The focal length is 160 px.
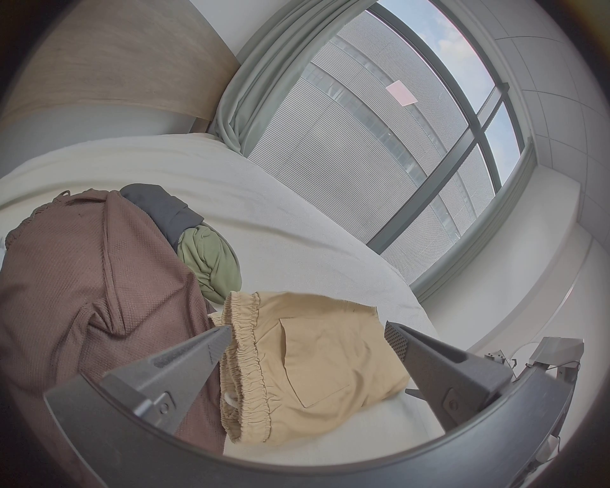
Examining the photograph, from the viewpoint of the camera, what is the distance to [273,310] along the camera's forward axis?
199mm

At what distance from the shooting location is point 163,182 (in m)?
0.287

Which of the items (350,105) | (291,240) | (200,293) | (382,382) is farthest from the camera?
(350,105)

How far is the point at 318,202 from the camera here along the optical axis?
1266 mm

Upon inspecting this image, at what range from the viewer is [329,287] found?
442mm

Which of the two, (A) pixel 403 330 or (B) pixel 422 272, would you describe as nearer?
(A) pixel 403 330

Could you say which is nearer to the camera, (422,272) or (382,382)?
(382,382)

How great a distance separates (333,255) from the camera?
0.635 meters

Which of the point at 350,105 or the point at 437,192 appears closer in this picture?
the point at 350,105

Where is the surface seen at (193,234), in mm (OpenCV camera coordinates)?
(-166, -14, 215)

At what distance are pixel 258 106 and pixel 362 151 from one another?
30.27 inches

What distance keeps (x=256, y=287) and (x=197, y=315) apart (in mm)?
131

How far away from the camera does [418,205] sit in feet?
3.982

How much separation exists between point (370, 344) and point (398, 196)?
1357mm

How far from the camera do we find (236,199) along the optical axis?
1.505 ft

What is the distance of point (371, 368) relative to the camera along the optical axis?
0.249 meters

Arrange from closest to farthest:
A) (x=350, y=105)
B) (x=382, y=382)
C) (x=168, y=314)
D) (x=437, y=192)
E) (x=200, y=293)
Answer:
1. (x=168, y=314)
2. (x=200, y=293)
3. (x=382, y=382)
4. (x=350, y=105)
5. (x=437, y=192)

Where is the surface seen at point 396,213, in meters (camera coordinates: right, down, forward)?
(0.840, -0.276, 1.373)

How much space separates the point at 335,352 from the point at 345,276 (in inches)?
12.98

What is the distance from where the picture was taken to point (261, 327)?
0.592 ft

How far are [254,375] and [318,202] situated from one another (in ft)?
4.046

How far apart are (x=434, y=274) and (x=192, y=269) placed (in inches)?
77.94

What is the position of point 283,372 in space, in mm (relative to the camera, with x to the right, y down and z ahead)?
(-26, 153, 165)
